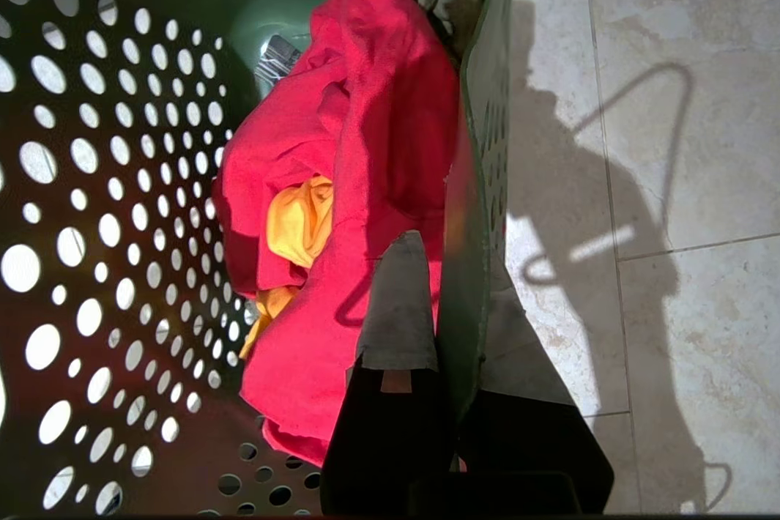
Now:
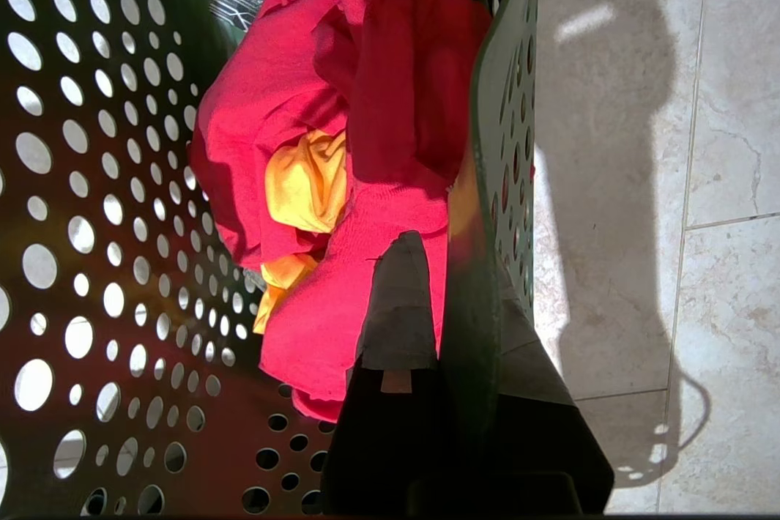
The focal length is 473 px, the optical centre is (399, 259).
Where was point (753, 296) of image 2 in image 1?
[686, 321]
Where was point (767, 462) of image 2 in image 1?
[741, 498]
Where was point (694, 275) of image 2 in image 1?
[633, 300]
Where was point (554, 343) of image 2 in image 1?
hidden
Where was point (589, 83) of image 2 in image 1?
[528, 149]
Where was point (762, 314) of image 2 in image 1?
[698, 338]
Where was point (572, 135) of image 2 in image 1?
[519, 185]
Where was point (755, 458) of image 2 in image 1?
[728, 492]
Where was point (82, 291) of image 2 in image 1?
moved
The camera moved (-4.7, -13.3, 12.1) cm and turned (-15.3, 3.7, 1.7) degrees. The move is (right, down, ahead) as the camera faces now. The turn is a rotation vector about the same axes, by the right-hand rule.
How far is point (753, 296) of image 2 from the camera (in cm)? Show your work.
In image 1: (686, 321)
Lens distortion: small
Corrected for the turn = (686, 321) rotated by (15.3, -3.7, -1.7) degrees = (646, 186)
Parallax in y = 186 − 296 = -110 px
Pixels from centre = 186 − 259 = -73 px
Depth = (focal length × move down − pixels from centre × move ahead) ÷ parallax = (473 × (-13.3) − (-73) × 12.1) ÷ (-110) = (-6290.9 − (-883.3)) ÷ (-110) = -5407.6 ÷ (-110) = 49.2 cm
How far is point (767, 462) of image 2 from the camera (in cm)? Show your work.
In image 1: (741, 498)
Lens distortion: small
Corrected for the turn = (741, 498) rotated by (15.3, -3.7, -1.7) degrees = (675, 341)
Parallax in y = 341 − 462 = -121 px
Pixels from centre = 341 − 259 = 82 px
Depth = (focal length × move down − pixels from centre × move ahead) ÷ parallax = (473 × (-13.3) − 82 × 12.1) ÷ (-121) = (-6290.9 − 992.2) ÷ (-121) = -7283.1 ÷ (-121) = 60.2 cm
